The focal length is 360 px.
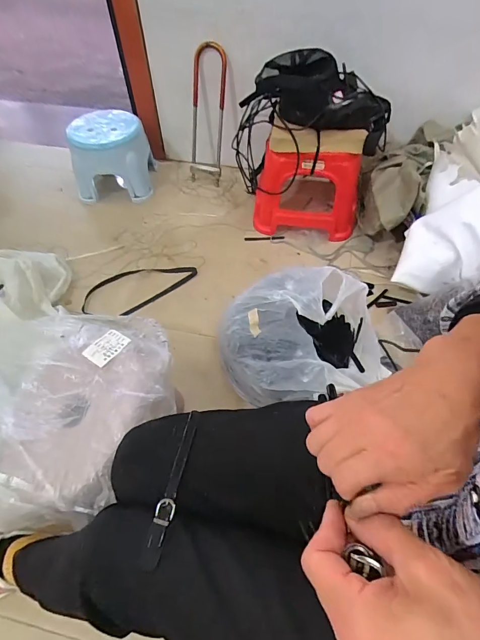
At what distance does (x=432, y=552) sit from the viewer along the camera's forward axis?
0.583 ft

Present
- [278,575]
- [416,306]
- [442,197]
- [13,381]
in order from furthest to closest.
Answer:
[442,197], [416,306], [13,381], [278,575]

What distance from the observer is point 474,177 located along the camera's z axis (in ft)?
3.199

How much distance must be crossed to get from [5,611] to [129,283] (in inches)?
28.43

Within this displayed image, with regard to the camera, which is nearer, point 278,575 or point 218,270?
point 278,575

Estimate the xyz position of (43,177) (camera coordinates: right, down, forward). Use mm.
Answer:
(-714, -518, 1295)

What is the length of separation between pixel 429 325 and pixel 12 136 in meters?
1.953

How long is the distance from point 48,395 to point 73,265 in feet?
1.831

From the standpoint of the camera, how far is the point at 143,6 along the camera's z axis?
98.5 cm

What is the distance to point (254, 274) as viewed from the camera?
3.499 ft

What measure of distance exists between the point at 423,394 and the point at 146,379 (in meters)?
0.491

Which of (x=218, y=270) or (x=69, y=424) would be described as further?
(x=218, y=270)

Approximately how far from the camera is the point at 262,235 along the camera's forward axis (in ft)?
3.748

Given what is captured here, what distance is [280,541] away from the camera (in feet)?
1.086

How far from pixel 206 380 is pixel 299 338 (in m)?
0.252

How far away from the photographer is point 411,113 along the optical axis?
1.223m

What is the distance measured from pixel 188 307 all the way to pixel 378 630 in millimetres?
844

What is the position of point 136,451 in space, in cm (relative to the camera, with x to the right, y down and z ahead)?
(-11.4, 14.6, 39.4)

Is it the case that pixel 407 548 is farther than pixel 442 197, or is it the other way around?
pixel 442 197

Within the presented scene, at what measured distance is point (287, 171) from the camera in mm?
1003

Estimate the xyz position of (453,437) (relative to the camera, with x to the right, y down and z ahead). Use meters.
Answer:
(0.112, 0.062, 0.188)

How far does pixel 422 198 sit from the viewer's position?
97.4 cm

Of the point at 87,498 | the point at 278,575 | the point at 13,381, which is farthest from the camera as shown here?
the point at 13,381
